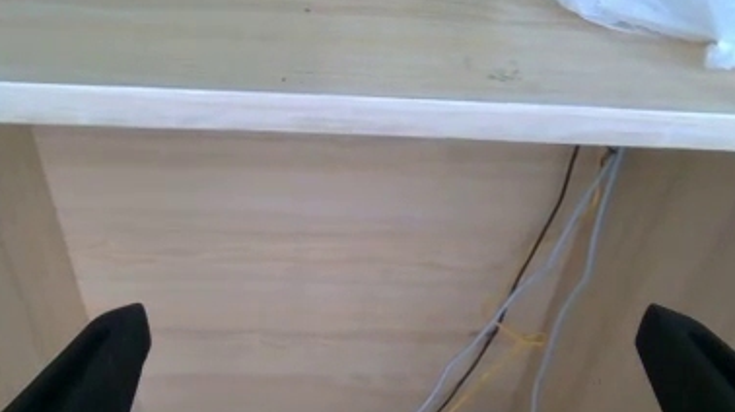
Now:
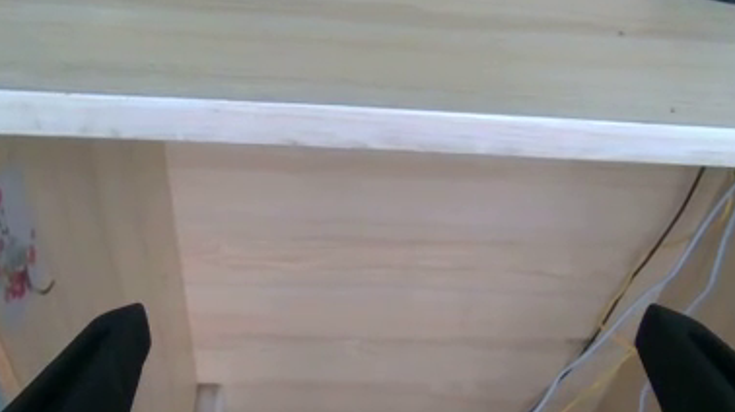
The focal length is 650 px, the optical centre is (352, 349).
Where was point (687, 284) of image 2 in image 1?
[566, 273]
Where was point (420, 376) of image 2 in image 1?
[325, 368]
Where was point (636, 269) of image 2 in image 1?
[525, 258]
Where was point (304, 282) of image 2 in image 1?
[191, 275]
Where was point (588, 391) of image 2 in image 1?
[497, 384]
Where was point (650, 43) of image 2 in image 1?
[300, 12]
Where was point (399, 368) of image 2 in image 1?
[302, 361]
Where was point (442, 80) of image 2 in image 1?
[5, 43]
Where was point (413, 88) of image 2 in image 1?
out of view
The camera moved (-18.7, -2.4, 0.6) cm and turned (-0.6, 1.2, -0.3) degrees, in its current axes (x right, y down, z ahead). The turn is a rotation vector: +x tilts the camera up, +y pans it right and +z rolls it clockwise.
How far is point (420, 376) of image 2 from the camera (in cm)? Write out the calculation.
Same point in image 1: (325, 368)
Lens distortion: small
With the camera's turn undone = (325, 368) rotated by (0.6, -1.2, 0.3) degrees = (311, 361)
Parallax in x = 311 - 420 = -109 px
Pixels from centre = 311 - 352 = -41 px
Depth = (focal length · move right - pixels from centre · move ahead) / parallax = (650 · (-18.7) - (-41) · 0.6) / (-109) = (-12155 - (-24.6)) / (-109) = -12130.4 / (-109) = 111.3 cm
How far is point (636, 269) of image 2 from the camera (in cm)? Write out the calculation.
Same point in image 1: (525, 258)
Lens distortion: small
With the camera's turn undone = (525, 258) rotated by (0.6, -1.2, 0.3) degrees = (511, 252)
Parallax in x = 511 - 636 = -125 px
Pixels from centre = 511 - 352 = 159 px
Depth = (focal length · move right - pixels from centre · move ahead) / parallax = (650 · (-18.7) - 159 · 0.6) / (-125) = (-12155 - 95.4) / (-125) = -12250.4 / (-125) = 98.0 cm
